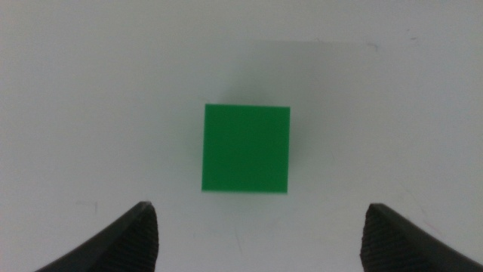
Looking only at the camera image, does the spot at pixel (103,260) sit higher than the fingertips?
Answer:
no
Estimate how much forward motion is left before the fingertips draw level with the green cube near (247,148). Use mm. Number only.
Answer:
78
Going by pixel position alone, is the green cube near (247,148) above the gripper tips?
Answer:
yes
